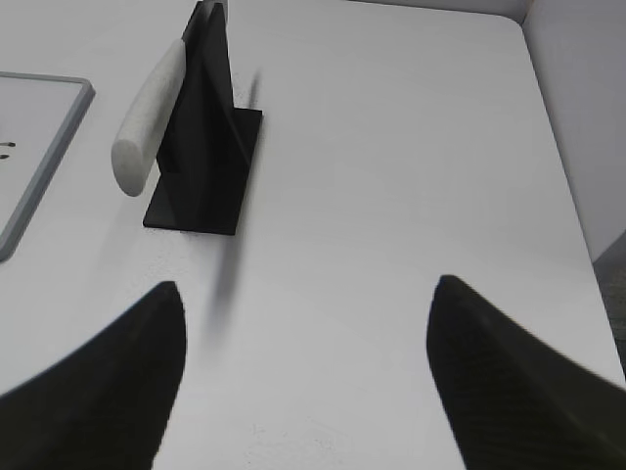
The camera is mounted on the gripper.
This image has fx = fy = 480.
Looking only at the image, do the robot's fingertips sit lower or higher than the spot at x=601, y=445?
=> higher
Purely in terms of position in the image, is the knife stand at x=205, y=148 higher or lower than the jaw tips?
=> higher
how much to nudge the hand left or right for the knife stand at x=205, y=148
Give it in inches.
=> 3 inches to the left
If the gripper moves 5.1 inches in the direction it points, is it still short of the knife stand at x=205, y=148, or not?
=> yes
